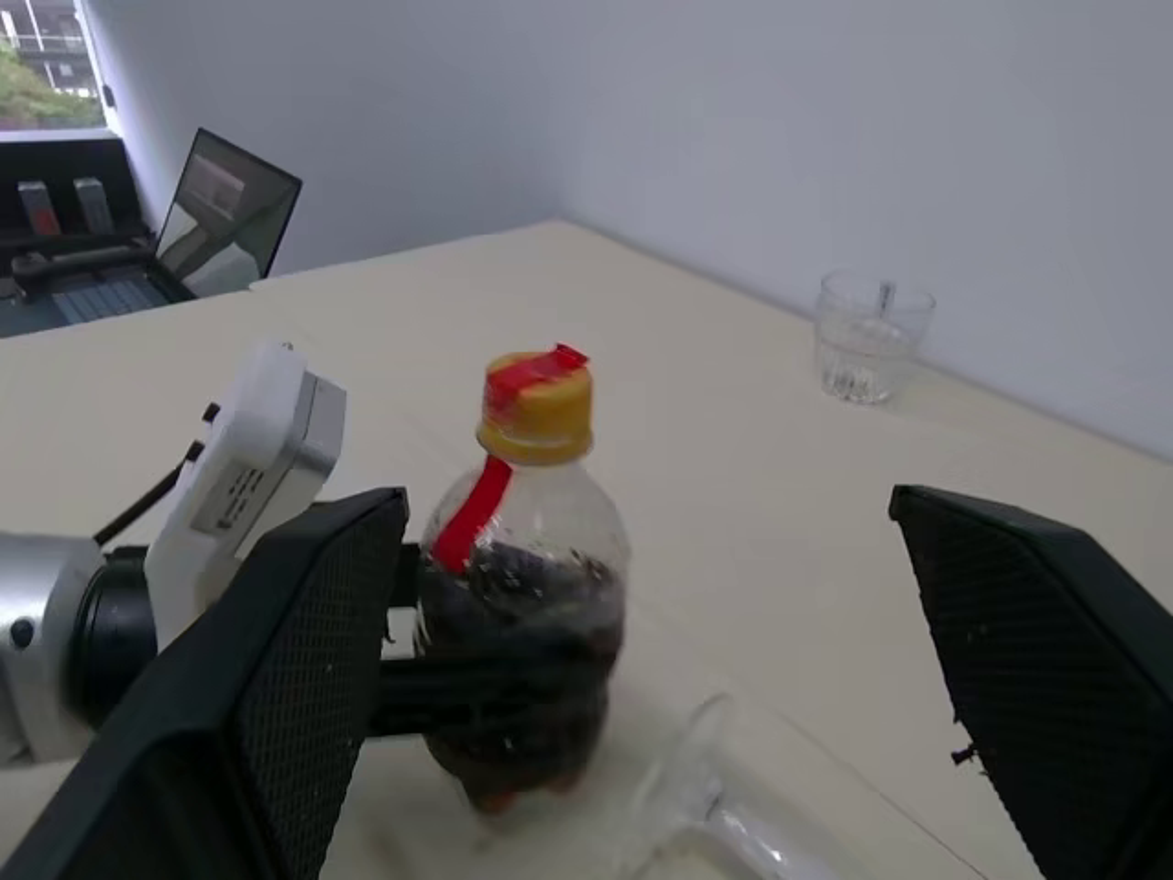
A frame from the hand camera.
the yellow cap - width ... 2.7 centimeters
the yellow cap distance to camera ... 18.1 centimeters
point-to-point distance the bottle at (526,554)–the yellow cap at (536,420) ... 3.9 centimeters
